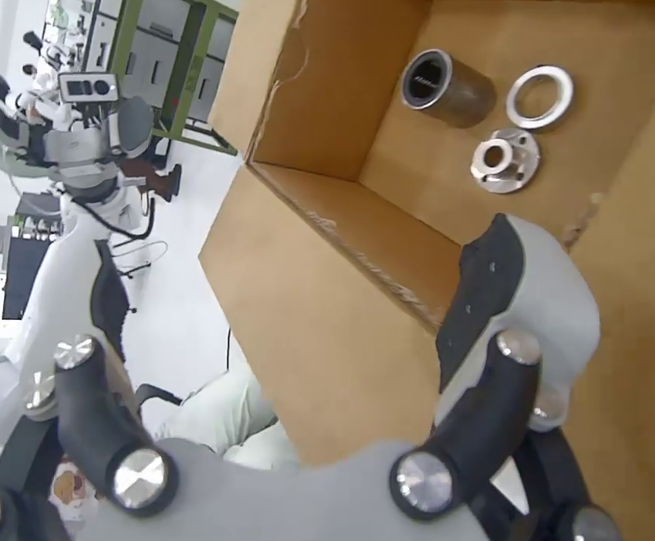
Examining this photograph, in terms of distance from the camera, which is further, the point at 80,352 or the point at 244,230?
the point at 244,230

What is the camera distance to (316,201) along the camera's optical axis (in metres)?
0.33

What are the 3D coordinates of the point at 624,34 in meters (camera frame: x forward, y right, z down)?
(0.251, 0.217, -0.169)

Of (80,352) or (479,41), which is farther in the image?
(479,41)

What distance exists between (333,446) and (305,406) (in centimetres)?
3.2

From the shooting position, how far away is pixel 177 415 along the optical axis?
3.362 ft

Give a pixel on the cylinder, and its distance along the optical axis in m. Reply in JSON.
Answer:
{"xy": [450, 90], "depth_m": 0.295}

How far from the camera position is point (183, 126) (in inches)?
66.29

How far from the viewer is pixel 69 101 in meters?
0.38

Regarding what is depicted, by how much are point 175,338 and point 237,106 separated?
2.59m

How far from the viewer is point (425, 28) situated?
0.39 metres

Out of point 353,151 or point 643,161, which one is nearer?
point 643,161

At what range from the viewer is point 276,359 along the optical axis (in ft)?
0.93

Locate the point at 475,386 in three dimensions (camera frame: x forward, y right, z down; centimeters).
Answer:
(7.2, 2.6, 2.1)

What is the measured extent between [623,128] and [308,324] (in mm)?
264

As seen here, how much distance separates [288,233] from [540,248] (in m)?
0.23

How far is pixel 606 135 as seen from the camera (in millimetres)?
267

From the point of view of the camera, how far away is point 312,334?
26.4 cm
